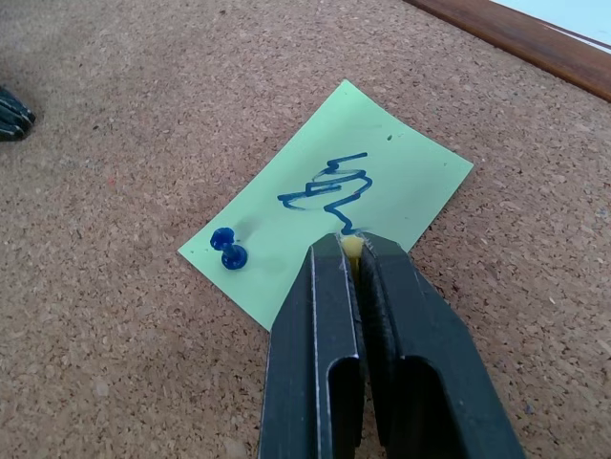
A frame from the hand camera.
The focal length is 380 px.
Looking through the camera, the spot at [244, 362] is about 9.6 cm away.
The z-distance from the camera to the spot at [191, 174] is 12.8 cm.
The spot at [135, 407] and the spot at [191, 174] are 7.2 cm apart.
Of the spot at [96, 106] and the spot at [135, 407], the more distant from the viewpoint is the spot at [96, 106].
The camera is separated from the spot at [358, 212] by 11.3 cm.
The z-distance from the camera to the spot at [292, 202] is 11.7 cm.
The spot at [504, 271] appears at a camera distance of 10.1 cm.
